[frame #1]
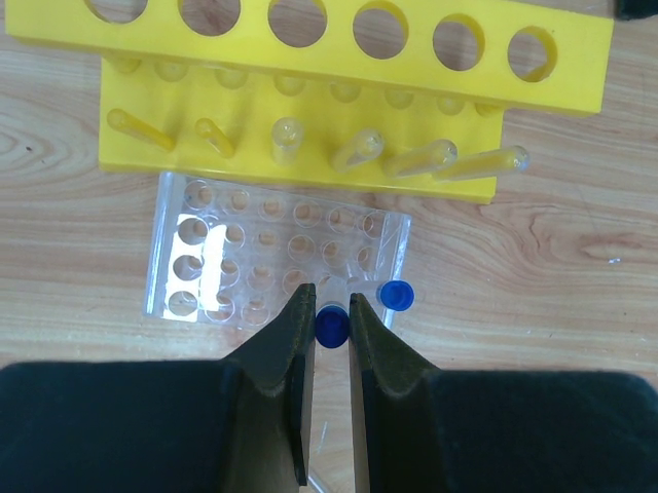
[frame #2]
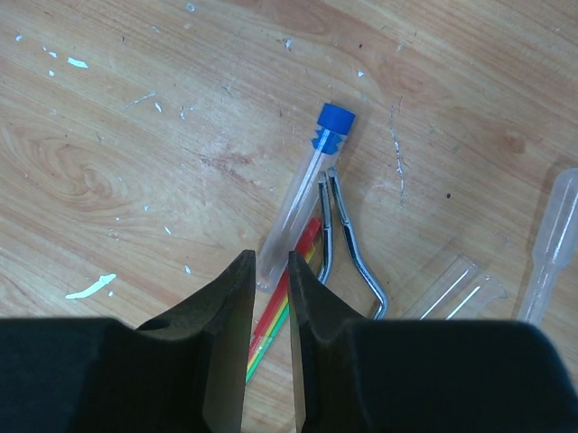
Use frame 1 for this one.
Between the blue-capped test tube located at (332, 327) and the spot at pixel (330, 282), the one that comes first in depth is the blue-capped test tube located at (332, 327).
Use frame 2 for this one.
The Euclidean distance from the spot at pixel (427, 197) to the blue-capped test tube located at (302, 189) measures 5 cm.
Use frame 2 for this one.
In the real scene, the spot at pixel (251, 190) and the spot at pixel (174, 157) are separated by 4 cm, point to point.
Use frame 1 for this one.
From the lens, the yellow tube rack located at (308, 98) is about 23 cm away.
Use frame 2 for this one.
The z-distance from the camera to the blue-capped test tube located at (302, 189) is 15 cm.
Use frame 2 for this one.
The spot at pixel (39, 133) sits 16 cm from the camera.
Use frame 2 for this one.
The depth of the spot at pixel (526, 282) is 15 cm.
